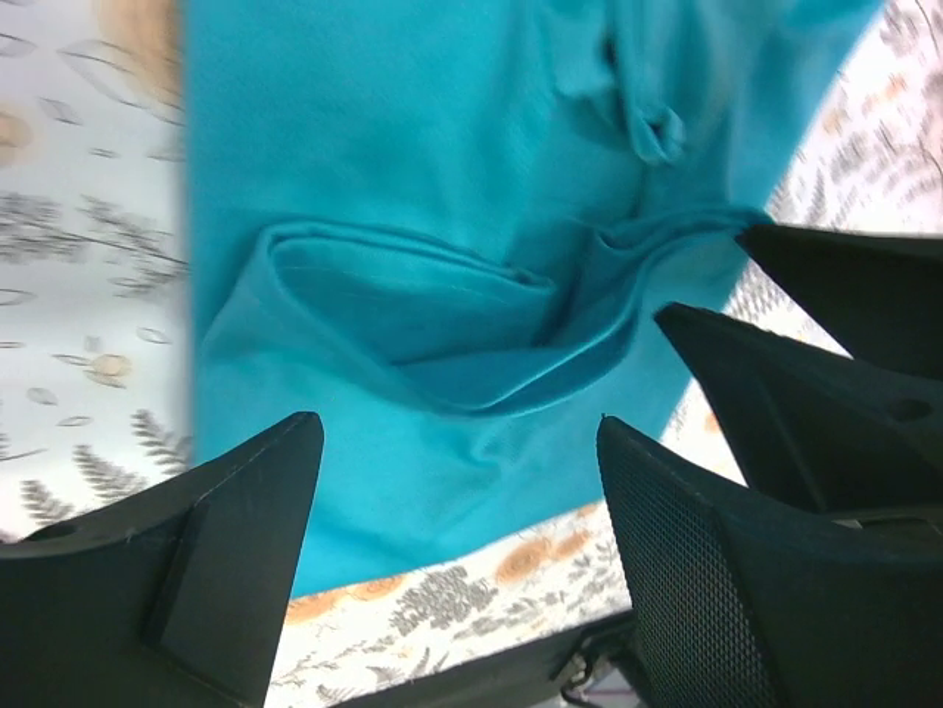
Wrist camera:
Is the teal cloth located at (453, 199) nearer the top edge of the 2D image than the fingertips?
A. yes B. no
A
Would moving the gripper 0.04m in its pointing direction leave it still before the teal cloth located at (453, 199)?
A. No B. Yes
B
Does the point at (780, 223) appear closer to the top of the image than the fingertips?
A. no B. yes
B
